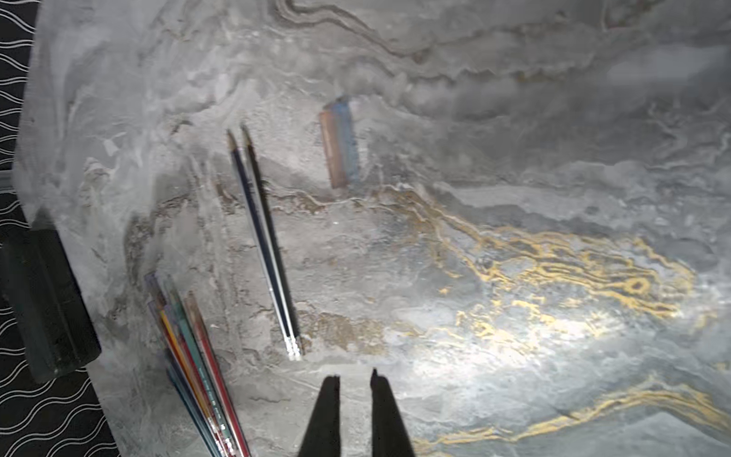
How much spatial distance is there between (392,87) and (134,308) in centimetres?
46.2

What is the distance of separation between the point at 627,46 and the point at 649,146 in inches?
1.50

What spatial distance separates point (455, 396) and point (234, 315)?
0.718 feet

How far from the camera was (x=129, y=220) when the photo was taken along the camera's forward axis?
38.9 centimetres

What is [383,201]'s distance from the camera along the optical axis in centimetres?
19.4

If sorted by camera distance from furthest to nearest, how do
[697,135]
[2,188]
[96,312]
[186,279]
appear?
[2,188]
[96,312]
[186,279]
[697,135]

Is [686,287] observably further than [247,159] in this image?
No

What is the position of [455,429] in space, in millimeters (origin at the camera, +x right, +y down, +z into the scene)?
(58, 120, 201)

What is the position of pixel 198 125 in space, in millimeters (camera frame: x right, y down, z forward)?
(-151, -87, 276)

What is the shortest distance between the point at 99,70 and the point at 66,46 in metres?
0.091

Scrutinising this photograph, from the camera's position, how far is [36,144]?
519mm

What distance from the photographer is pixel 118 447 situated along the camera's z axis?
615mm

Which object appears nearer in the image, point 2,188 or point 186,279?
point 186,279

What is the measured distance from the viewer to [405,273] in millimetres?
197

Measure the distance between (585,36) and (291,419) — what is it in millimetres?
334

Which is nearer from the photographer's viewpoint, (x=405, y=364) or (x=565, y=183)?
(x=565, y=183)

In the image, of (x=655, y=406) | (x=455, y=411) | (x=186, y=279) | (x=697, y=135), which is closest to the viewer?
(x=697, y=135)

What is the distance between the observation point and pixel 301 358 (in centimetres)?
26.3

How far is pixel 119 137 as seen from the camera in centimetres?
36.0

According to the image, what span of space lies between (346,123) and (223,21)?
0.444ft

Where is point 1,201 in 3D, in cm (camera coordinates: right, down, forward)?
(-80.4, -5.5, 67.4)

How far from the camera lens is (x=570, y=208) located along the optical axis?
14.4 centimetres

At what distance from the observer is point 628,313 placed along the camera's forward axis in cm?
14.1
